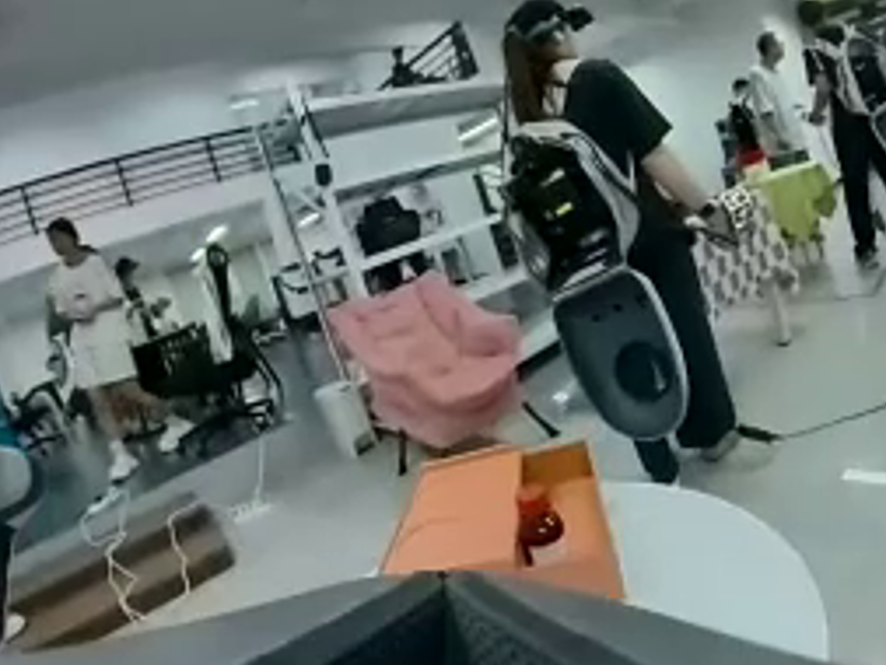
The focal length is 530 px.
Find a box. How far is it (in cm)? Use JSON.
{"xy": [460, 526], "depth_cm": 55.4}
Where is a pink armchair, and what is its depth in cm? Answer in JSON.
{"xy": [435, 358], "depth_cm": 255.9}
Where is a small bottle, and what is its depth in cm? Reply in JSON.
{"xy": [537, 519], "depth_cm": 48.6}
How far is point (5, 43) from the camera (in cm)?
223.8
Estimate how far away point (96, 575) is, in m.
2.048
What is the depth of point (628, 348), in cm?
139.5
